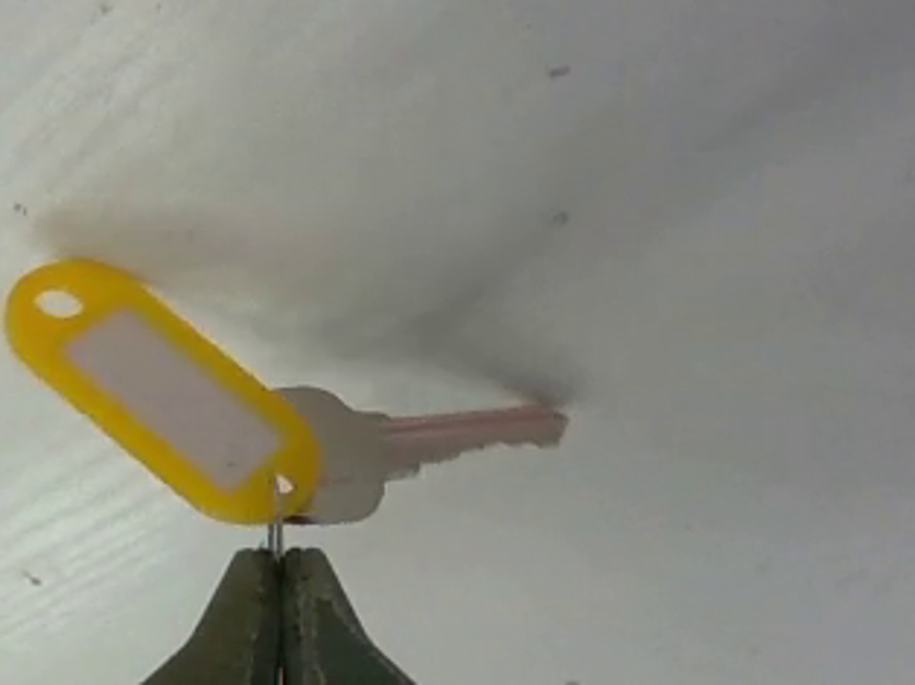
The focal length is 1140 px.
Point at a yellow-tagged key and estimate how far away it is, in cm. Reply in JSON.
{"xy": [94, 333], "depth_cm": 15.0}
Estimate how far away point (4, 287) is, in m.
0.16
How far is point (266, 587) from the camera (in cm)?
12.7
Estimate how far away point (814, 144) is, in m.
0.14
